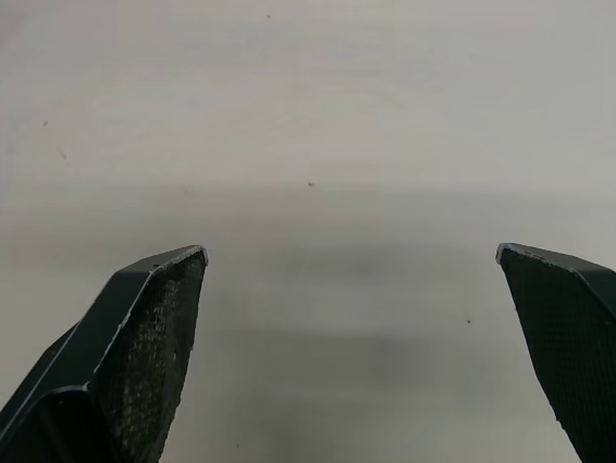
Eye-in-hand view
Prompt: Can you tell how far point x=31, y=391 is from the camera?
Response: 5.6 centimeters

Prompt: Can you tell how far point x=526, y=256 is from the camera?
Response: 8.9 centimeters

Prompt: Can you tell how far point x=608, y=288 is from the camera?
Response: 6.9 centimeters

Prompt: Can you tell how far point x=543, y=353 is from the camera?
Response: 8.3 centimeters

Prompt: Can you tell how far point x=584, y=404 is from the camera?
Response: 7.0 centimeters

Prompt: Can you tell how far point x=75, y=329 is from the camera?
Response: 6.1 centimeters

